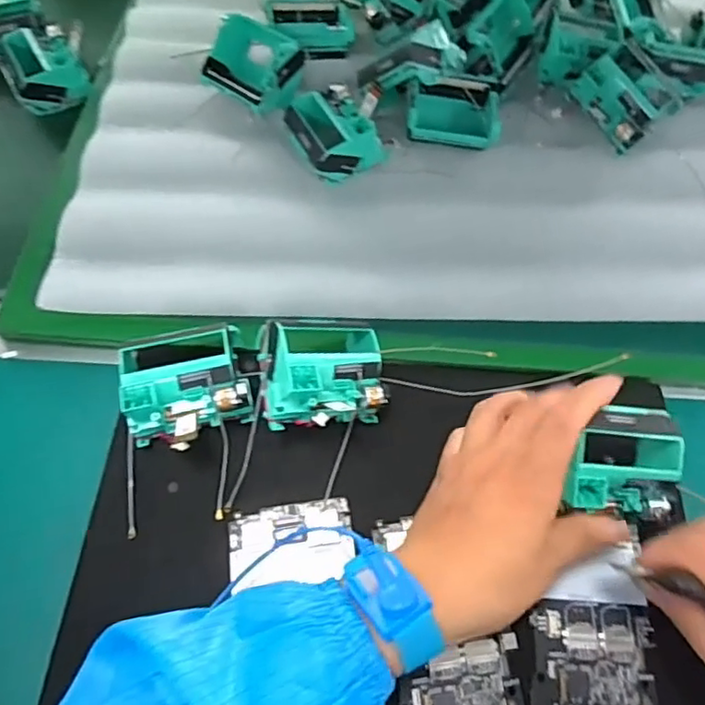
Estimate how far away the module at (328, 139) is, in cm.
45.5
